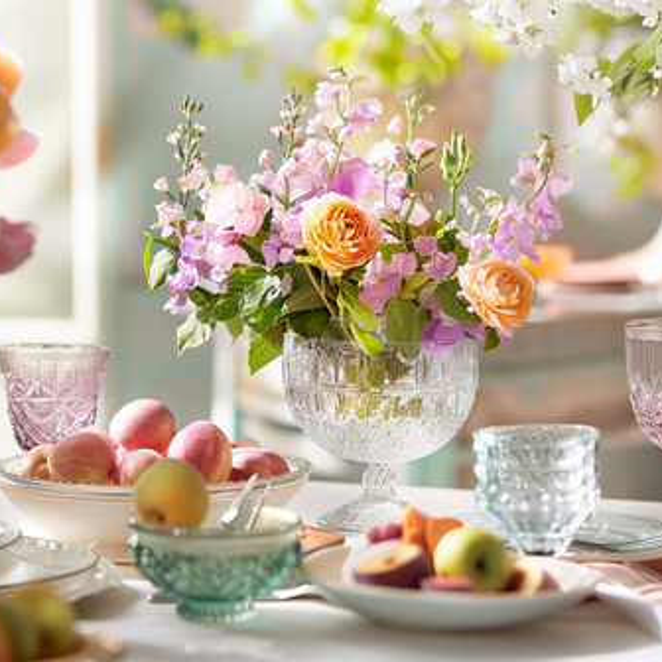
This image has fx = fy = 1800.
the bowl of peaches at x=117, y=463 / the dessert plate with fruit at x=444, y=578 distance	0.39 m
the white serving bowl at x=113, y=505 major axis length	0.24 m
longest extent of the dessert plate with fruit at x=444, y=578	0.21 m
